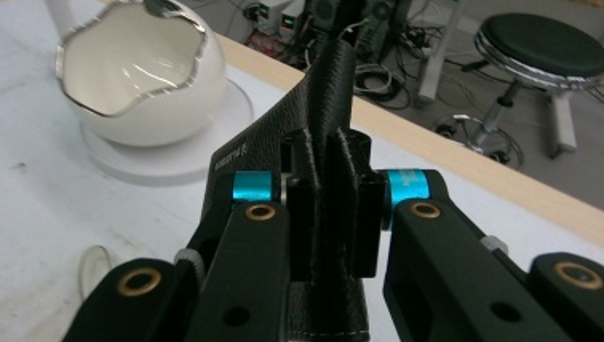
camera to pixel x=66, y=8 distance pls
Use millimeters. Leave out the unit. 346
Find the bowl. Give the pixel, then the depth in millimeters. x=139, y=74, 311 millimetres
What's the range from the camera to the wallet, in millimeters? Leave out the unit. 140
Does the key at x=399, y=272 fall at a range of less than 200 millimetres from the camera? not visible
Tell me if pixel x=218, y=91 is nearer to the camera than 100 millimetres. no
